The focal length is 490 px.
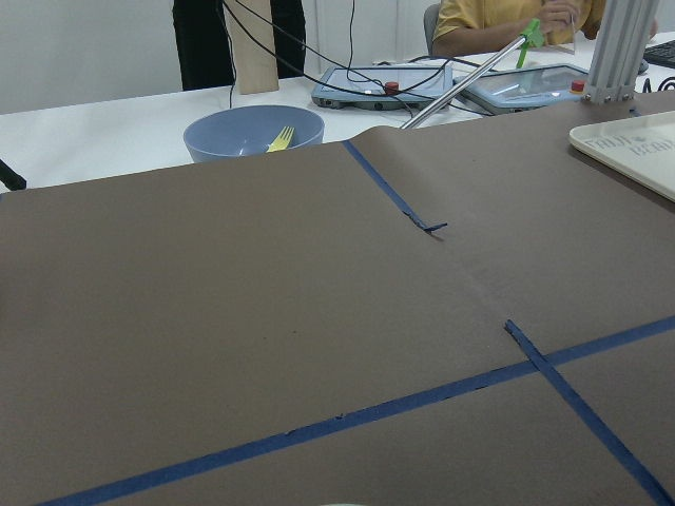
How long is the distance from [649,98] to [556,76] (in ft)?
1.27

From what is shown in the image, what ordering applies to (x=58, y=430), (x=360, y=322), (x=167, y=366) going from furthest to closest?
(x=360, y=322)
(x=167, y=366)
(x=58, y=430)

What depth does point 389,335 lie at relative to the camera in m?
0.34

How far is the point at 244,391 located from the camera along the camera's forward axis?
30.6cm

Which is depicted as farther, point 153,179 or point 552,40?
point 552,40

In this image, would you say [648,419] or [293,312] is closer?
[648,419]

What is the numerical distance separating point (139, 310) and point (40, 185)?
0.56 metres

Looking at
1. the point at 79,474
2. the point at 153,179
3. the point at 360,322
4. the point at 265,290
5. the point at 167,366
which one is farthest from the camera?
the point at 153,179

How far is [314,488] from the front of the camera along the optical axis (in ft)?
0.83

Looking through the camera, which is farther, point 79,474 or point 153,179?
point 153,179

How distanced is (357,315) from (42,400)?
21.1cm

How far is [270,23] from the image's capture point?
3.516 ft

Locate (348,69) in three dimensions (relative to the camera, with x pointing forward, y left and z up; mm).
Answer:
(1152, -25, 439)

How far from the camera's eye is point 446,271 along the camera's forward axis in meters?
0.40

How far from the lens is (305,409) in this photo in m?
0.29

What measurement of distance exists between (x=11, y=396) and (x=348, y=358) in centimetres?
21.5

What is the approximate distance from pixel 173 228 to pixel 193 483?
267 millimetres

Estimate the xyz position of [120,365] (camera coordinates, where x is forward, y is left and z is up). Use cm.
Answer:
(32.7, 14.5, -7.3)

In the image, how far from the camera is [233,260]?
420mm

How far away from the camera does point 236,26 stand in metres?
1.05

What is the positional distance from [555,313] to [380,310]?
125 mm

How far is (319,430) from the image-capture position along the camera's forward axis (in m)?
0.28

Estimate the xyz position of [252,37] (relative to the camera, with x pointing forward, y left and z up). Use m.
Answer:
(1.068, 0.186, 0.476)
